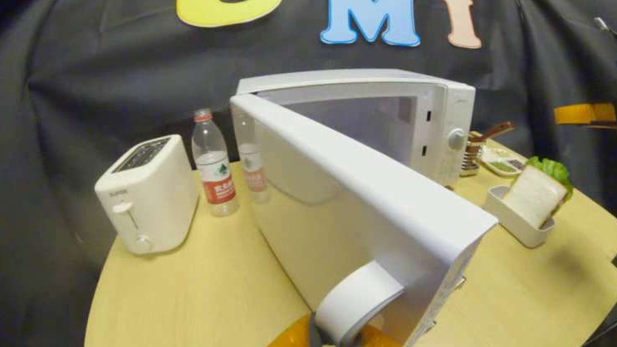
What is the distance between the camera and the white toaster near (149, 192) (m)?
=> Approximately 0.368 metres.
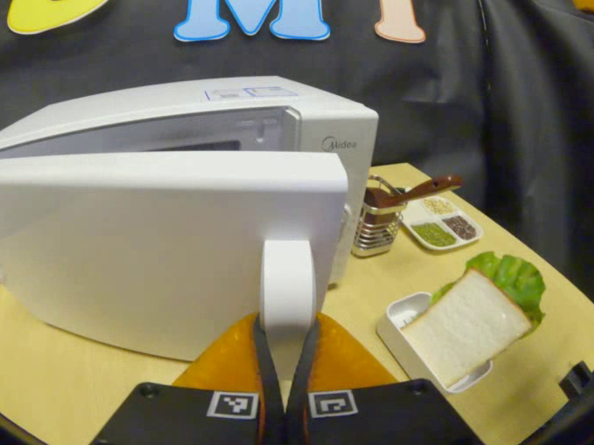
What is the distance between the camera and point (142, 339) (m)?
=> Approximately 0.212 metres.
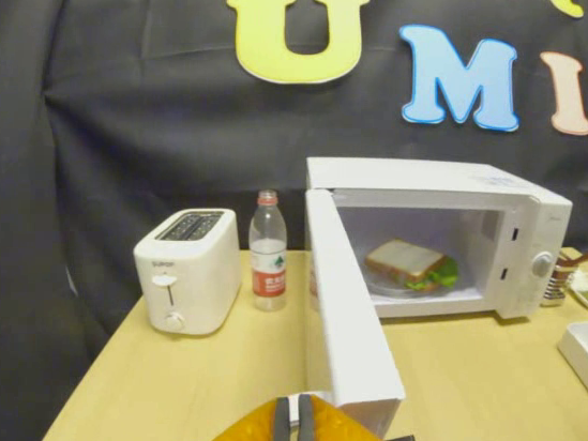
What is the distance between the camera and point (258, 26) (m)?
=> Approximately 0.701 metres.
